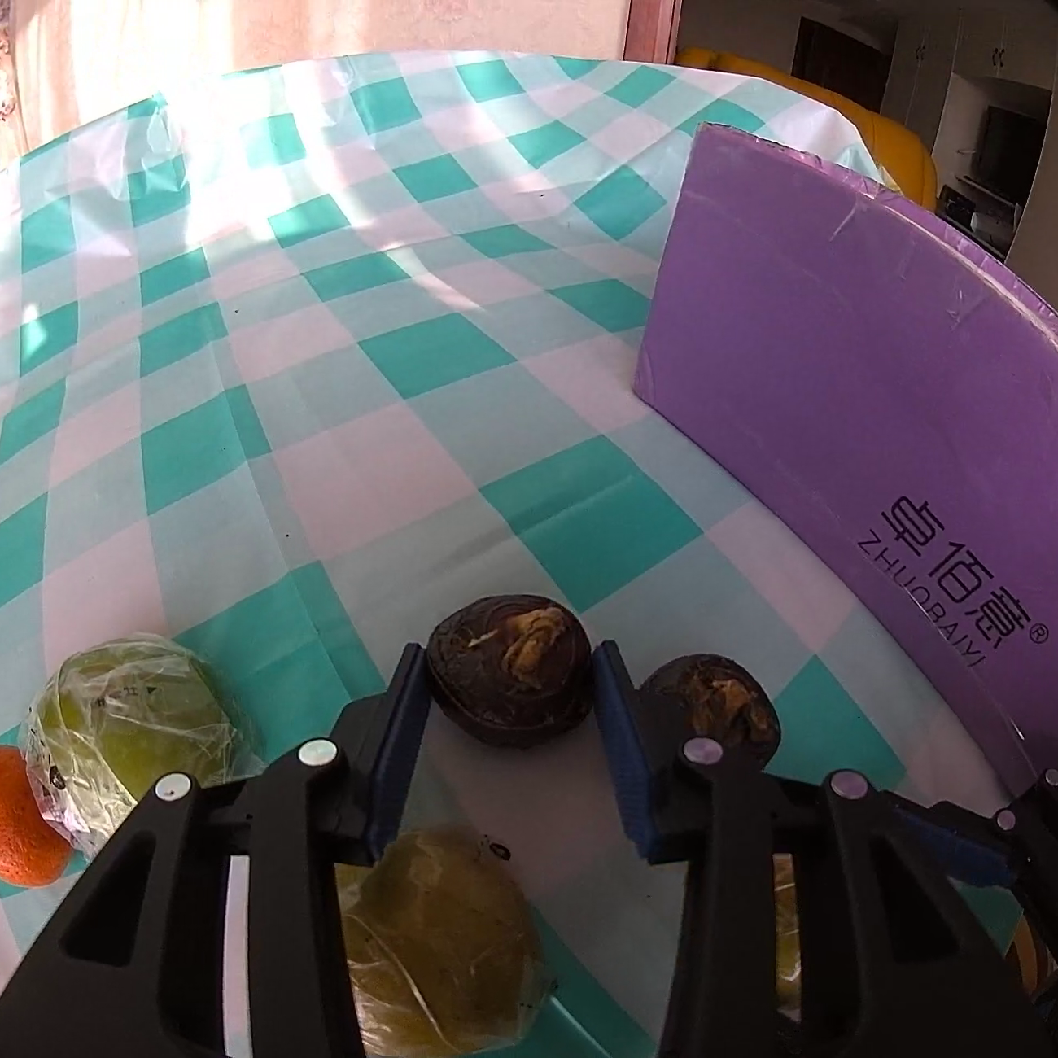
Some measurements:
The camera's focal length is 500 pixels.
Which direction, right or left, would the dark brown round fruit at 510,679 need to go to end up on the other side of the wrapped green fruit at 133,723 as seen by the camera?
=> left
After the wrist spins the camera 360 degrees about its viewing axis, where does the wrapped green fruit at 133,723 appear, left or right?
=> left
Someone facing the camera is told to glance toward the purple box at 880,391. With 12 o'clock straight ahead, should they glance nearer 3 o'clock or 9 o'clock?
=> 9 o'clock
